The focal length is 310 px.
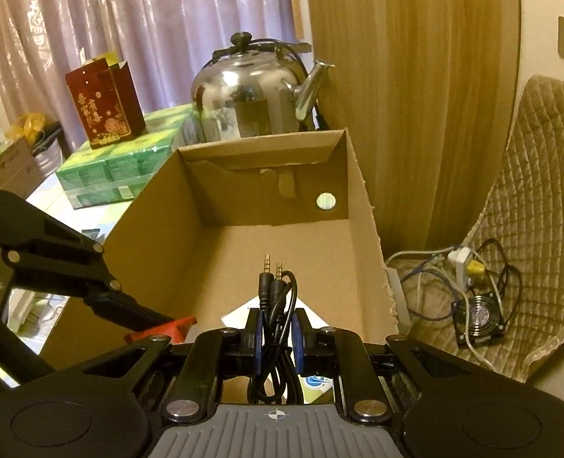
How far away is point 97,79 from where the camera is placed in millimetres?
442

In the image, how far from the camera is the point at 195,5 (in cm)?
109.0

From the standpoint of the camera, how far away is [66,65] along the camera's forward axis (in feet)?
3.786

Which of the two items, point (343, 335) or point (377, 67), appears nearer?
point (343, 335)

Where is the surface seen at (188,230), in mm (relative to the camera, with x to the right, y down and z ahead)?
(-120, 2, 399)

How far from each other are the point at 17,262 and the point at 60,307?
0.304 meters

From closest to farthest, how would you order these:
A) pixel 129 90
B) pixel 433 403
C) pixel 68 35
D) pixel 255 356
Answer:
pixel 433 403 → pixel 255 356 → pixel 129 90 → pixel 68 35

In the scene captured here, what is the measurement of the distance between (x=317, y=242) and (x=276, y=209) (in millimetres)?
70

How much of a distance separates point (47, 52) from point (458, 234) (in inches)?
76.26

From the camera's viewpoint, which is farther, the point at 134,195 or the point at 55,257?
the point at 134,195

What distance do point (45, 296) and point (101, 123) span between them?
0.322 meters

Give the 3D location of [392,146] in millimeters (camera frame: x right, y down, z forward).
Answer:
(253, -189, 685)

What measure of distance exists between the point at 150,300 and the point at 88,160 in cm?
35.8

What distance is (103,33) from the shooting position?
42.67 inches

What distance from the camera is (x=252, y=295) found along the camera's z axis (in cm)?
34.5

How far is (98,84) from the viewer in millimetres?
448

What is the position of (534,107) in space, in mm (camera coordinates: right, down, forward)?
(507, -247, 455)

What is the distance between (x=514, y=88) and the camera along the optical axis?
1.836ft

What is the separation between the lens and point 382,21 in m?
0.512

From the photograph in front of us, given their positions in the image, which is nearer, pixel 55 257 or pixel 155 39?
pixel 55 257

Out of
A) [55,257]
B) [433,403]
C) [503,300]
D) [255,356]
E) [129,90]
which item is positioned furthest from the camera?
[503,300]

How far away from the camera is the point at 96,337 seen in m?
0.208

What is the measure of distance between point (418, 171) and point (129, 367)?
773 mm
